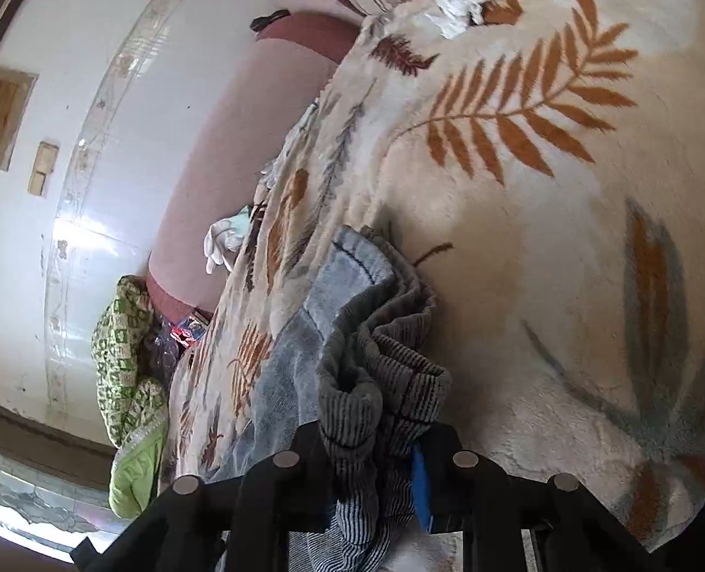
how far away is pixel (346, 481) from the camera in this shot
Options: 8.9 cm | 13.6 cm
8.9 cm
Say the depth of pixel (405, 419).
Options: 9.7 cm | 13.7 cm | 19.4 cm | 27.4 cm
9.7 cm
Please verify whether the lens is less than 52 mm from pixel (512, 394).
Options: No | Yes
No
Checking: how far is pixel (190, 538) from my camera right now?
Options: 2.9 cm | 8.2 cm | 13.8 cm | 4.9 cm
4.9 cm
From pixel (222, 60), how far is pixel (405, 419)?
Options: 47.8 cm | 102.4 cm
102.4 cm
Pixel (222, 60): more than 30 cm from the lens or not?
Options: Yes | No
Yes
